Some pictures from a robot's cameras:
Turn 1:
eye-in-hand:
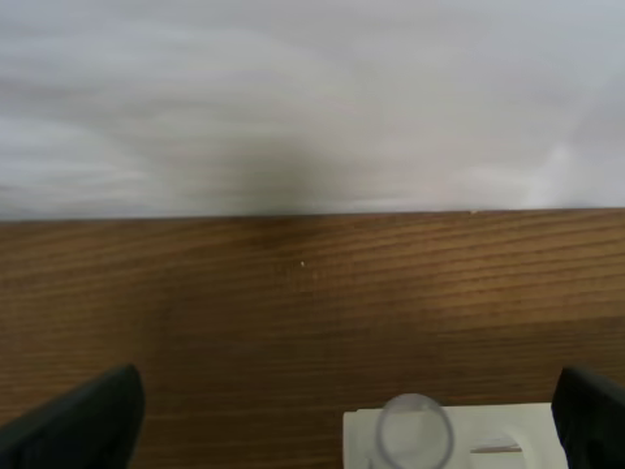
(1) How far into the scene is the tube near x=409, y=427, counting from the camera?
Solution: 203 mm
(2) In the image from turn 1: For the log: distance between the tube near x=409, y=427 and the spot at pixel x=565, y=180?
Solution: 181 mm
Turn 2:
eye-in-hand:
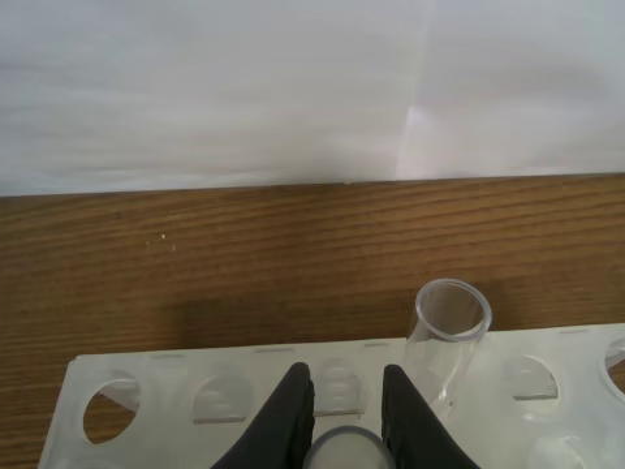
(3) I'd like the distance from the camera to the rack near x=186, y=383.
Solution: 125 mm
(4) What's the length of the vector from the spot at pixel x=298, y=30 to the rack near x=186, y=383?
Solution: 162 mm
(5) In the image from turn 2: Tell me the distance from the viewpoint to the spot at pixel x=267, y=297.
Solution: 238 mm
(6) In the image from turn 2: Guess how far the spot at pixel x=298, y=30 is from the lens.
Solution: 201 mm
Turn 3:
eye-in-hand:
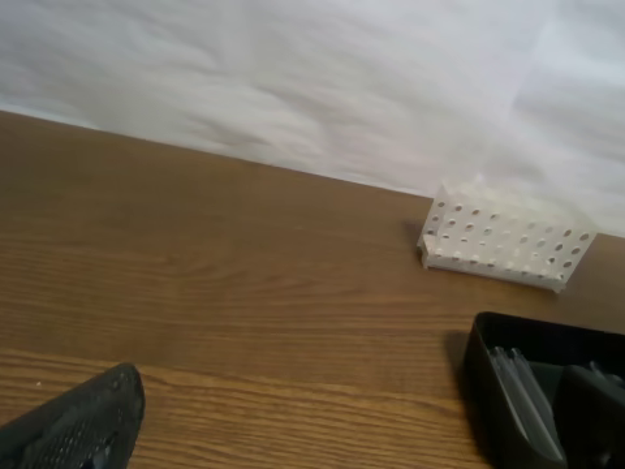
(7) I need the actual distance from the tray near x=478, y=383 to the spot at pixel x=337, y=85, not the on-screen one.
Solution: 416 mm
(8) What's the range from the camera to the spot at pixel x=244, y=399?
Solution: 288 mm
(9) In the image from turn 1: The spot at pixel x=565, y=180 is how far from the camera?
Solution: 256 mm
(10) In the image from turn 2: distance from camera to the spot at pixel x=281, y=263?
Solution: 250 mm
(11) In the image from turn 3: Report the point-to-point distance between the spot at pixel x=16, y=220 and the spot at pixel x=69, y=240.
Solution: 55 mm
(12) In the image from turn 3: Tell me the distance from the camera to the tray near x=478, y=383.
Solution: 318 mm
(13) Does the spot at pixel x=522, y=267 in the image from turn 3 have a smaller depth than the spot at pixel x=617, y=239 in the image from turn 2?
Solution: no
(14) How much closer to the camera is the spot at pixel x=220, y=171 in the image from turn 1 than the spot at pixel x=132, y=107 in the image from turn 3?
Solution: 336 mm
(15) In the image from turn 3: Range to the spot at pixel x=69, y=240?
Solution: 396 mm
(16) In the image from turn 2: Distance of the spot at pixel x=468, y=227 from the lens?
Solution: 260 mm
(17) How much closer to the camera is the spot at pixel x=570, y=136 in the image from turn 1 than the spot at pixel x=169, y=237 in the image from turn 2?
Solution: 40 mm
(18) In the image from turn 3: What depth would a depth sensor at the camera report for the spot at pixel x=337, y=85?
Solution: 569 mm
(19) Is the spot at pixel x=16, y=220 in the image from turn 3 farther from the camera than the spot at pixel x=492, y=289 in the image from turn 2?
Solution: yes
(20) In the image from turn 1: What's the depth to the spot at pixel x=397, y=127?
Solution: 225 mm
